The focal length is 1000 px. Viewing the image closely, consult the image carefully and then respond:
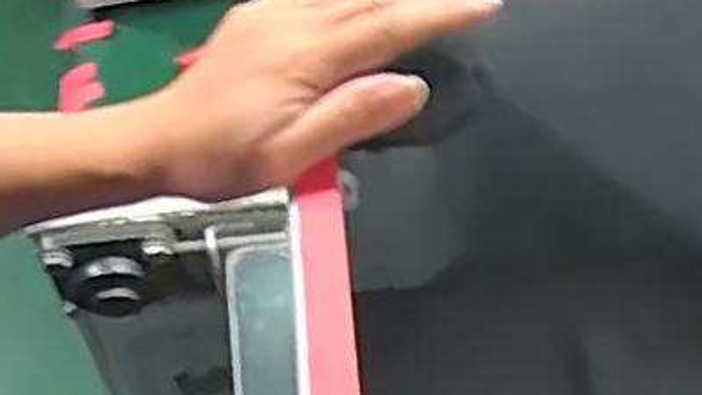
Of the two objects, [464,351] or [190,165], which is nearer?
[190,165]

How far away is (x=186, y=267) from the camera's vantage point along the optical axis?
0.72m

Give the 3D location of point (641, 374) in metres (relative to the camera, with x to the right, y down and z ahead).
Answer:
(0.184, 0.111, 0.655)

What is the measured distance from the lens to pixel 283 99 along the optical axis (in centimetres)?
34.4

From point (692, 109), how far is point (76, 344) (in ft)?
3.62

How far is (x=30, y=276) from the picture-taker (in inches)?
55.15

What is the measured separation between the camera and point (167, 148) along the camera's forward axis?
35.6 cm

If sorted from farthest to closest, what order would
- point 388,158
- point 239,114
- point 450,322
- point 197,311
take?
1. point 197,311
2. point 450,322
3. point 388,158
4. point 239,114

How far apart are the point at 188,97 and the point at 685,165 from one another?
0.34 meters

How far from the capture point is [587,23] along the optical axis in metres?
0.50

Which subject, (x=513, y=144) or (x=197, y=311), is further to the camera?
(x=197, y=311)

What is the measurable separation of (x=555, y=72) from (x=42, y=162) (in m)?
0.28

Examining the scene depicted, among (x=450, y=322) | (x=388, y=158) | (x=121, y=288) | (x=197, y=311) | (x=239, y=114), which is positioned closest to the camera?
(x=239, y=114)

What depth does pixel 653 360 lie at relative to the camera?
65.8 cm

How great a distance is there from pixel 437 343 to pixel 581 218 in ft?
0.38

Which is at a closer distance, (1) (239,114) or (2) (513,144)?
(1) (239,114)

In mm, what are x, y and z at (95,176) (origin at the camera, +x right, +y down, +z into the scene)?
(-92, -8, 363)

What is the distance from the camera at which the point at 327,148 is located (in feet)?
1.16

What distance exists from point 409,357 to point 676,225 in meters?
0.18

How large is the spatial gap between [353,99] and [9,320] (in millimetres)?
1200

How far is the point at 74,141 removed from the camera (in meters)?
0.37

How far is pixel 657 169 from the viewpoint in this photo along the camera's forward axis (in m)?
0.59

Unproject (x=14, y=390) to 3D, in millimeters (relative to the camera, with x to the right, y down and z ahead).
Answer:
(-477, 271, 1456)
